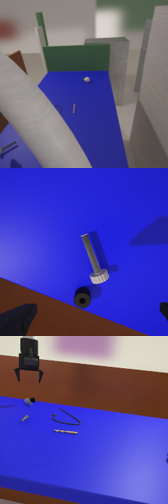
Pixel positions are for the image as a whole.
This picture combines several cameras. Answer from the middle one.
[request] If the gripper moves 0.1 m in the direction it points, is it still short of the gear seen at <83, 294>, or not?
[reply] nope
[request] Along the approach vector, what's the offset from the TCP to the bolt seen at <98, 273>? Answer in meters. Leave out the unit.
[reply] 0.084
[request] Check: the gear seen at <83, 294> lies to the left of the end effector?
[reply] yep
